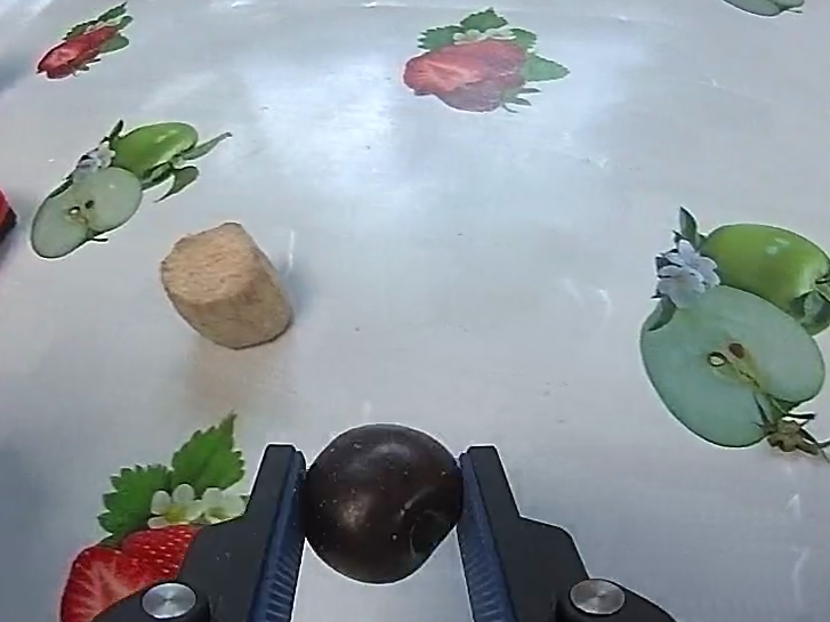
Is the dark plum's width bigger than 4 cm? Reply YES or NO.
NO
